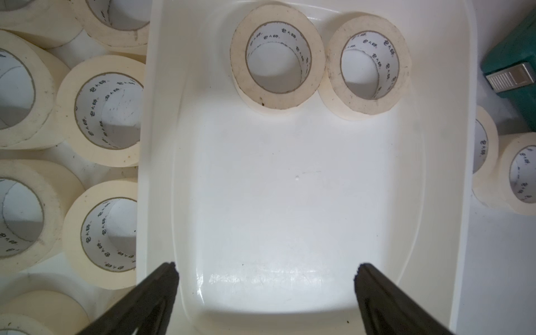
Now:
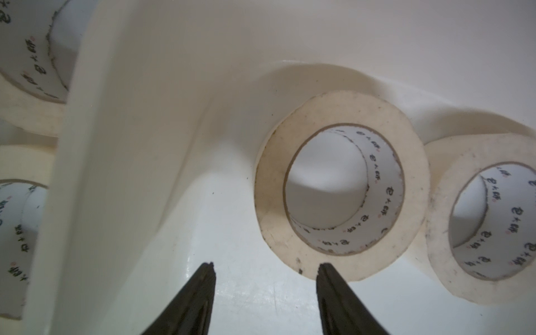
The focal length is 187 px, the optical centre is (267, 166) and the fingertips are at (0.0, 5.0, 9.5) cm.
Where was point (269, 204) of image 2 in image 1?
[239, 69]
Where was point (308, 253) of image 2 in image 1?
[265, 93]
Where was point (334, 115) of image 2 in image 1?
[265, 18]
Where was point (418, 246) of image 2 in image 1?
[328, 87]
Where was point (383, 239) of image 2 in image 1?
[305, 81]
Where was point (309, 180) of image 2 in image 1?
[265, 73]
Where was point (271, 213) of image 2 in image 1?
[241, 73]
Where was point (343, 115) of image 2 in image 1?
[269, 17]
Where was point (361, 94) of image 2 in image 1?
[276, 5]
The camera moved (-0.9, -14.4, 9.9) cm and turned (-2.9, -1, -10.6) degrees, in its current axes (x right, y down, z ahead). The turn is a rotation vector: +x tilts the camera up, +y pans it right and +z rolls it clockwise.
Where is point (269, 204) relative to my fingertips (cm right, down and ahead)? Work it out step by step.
In image 1: (239, 69)
Lens distortion: small, but non-square pixels can throw off triangulation
Depth ≈ 11.6 cm
Right of the camera ≈ 0.1 cm
Down from the camera ≈ 2.2 cm
Offset = (right, down, depth) - fingertips = (0.1, 2.2, 11.6) - (0.0, 5.0, 9.5) = (0.1, -2.8, 2.1) cm
If I closed now, would that point be between the fingertips? no
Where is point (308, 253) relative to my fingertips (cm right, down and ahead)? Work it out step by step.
In image 1: (265, 93)
Lens distortion: small, but non-square pixels can throw off triangulation
Depth ≈ 12.1 cm
Right of the camera ≈ 2.7 cm
Down from the camera ≈ 5.2 cm
Offset = (right, down, depth) - fingertips = (2.7, 5.2, 12.1) - (0.0, 5.0, 9.5) = (2.7, 0.2, 2.6) cm
If I closed now, would that point be between the fingertips? no
